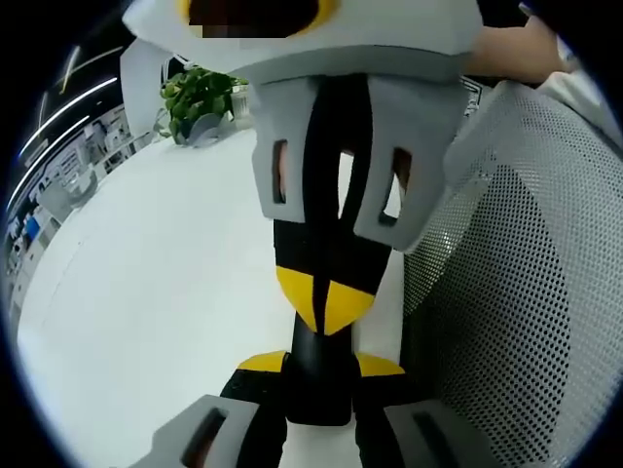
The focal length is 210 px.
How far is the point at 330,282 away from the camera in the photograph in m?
0.09

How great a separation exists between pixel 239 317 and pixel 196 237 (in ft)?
0.39

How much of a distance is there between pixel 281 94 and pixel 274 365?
11.9cm

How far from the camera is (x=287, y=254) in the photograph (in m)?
0.10

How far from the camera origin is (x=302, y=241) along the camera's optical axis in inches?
3.60

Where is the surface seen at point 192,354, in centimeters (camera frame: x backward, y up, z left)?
(-11.9, -7.8, 9.9)

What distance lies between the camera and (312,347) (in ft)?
0.39

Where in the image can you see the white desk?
(146, 292)

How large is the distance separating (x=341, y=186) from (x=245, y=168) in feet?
0.56

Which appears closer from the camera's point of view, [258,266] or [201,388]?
[201,388]

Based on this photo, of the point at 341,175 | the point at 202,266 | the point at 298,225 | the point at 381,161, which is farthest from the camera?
the point at 341,175

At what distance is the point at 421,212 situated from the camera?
6.5 cm

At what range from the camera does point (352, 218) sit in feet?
0.27

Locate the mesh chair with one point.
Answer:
(526, 292)

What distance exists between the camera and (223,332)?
13.3 cm

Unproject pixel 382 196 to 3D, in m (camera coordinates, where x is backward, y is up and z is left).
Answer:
(-0.069, 0.019, -0.021)

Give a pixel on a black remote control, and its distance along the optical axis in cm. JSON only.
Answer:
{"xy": [316, 382], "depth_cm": 9.8}

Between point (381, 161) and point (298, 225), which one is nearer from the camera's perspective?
point (381, 161)

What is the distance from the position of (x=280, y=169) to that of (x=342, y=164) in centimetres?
25.9

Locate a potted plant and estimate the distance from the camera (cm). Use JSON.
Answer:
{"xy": [198, 98], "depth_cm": 39.5}

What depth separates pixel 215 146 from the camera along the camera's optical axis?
421mm
